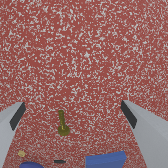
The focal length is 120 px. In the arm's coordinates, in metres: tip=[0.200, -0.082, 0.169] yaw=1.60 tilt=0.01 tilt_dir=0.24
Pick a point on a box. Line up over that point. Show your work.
Box: at (104, 166)
Spot straight below the gripper: (72, 77)
Offset right in the picture ≈ 0.080 m
Offset up in the picture ≈ -0.253 m
Picture right, in the arm's axes = (cos(yaw), sin(yaw)) = (cos(1.60), sin(1.60)) = (-0.029, 1.000)
Picture up, in the arm's axes = (-sin(yaw), cos(yaw)) = (-1.000, -0.029)
Move = offset right × picture right + offset up × picture up = 0.080 × (-0.029, 1.000) + (-0.253) × (-1.000, -0.029) = (0.251, 0.087) m
Goal = tip + move = (0.200, -0.082) + (0.251, 0.087) = (0.451, 0.005) m
Length of the move = √(0.251² + 0.087²) = 0.266 m
Lined up to begin with (within 0.02 m)? 0.266 ≥ 0.02, so no
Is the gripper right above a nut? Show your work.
Nut: at (21, 153)
Spot straight below the gripper: (72, 77)
Offset right in the picture ≈ -0.144 m
Offset up in the picture ≈ -0.221 m
Picture right, in the arm's axes = (cos(yaw), sin(yaw)) = (cos(1.60), sin(1.60)) = (-0.029, 1.000)
Picture up, in the arm's axes = (-sin(yaw), cos(yaw)) = (-1.000, -0.029)
Move = offset right × picture right + offset up × picture up = -0.144 × (-0.029, 1.000) + (-0.221) × (-1.000, -0.029) = (0.225, -0.138) m
Goal = tip + move = (0.200, -0.082) + (0.225, -0.138) = (0.425, -0.220) m
Length of the move = √(0.225² + (-0.138)²) = 0.264 m
Lined up (within 0.02 m)? 0.264 ≥ 0.02, so no
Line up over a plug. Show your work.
Plug: at (59, 161)
Spot straight below the gripper: (72, 77)
Offset right in the picture ≈ -0.040 m
Offset up in the picture ≈ -0.249 m
Picture right, in the arm's axes = (cos(yaw), sin(yaw)) = (cos(1.60), sin(1.60)) = (-0.029, 1.000)
Picture up, in the arm's axes = (-sin(yaw), cos(yaw)) = (-1.000, -0.029)
Move = offset right × picture right + offset up × picture up = -0.040 × (-0.029, 1.000) + (-0.249) × (-1.000, -0.029) = (0.250, -0.033) m
Goal = tip + move = (0.200, -0.082) + (0.250, -0.033) = (0.450, -0.115) m
Length of the move = √(0.250² + (-0.033)²) = 0.252 m
Lined up to begin with (within 0.02 m)? 0.252 ≥ 0.02, so no
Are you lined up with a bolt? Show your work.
Bolt: at (63, 128)
Spot straight below the gripper: (72, 77)
Offset right in the picture ≈ -0.020 m
Offset up in the picture ≈ -0.101 m
Picture right, in the arm's axes = (cos(yaw), sin(yaw)) = (cos(1.60), sin(1.60)) = (-0.029, 1.000)
Picture up, in the arm's axes = (-sin(yaw), cos(yaw)) = (-1.000, -0.029)
Move = offset right × picture right + offset up × picture up = -0.020 × (-0.029, 1.000) + (-0.101) × (-1.000, -0.029) = (0.102, -0.017) m
Goal = tip + move = (0.200, -0.082) + (0.102, -0.017) = (0.302, -0.099) m
Length of the move = √(0.102² + (-0.017)²) = 0.103 m
Lined up (within 0.02 m)? 0.103 ≥ 0.02, so no
